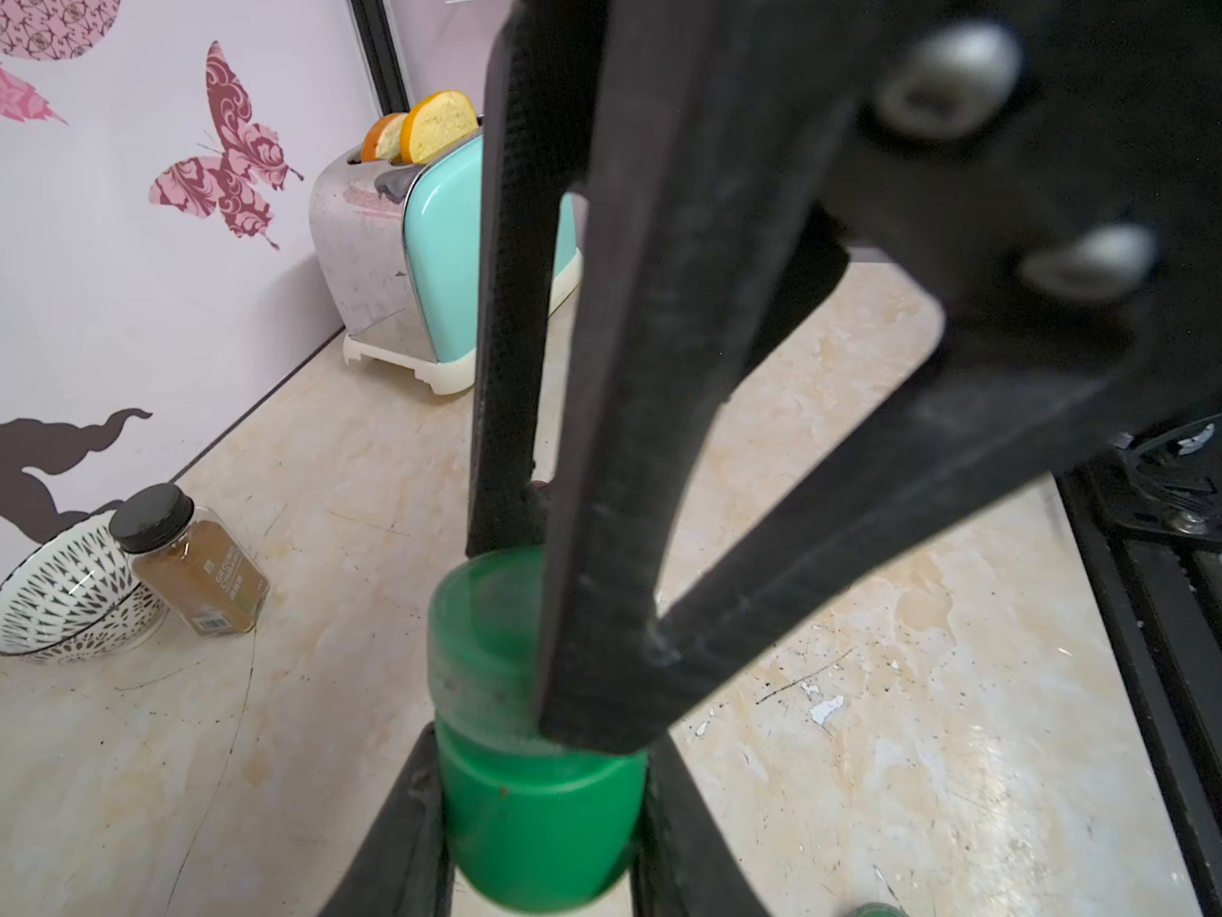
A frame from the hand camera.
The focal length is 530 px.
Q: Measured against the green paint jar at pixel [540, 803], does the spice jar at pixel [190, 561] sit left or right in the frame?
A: left
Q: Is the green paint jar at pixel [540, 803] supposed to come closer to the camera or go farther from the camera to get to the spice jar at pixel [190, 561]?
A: farther
